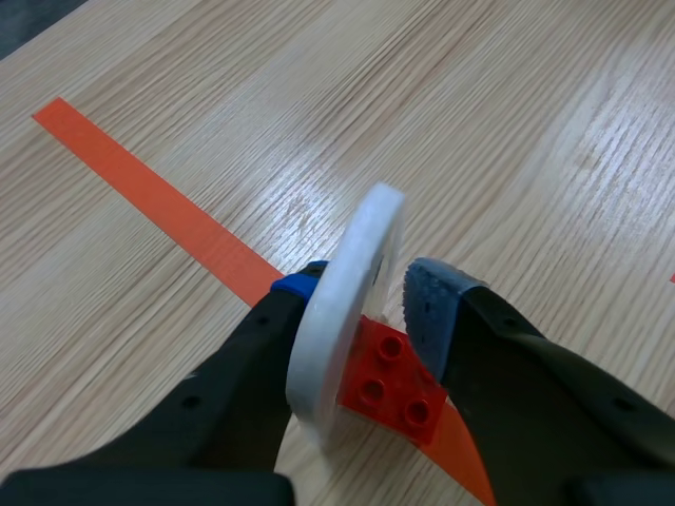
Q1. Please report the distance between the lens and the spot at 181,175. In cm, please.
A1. Roughly 21.1 centimetres from the viewpoint.

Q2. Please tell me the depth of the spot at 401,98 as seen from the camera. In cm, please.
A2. It's about 21.6 centimetres away.

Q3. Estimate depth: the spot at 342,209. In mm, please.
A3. About 193 millimetres.

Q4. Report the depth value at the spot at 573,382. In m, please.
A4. Roughly 0.076 metres from the viewpoint.

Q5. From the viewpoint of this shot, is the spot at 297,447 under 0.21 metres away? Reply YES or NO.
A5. YES

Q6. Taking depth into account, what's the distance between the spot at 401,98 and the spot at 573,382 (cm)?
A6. 17.7 centimetres

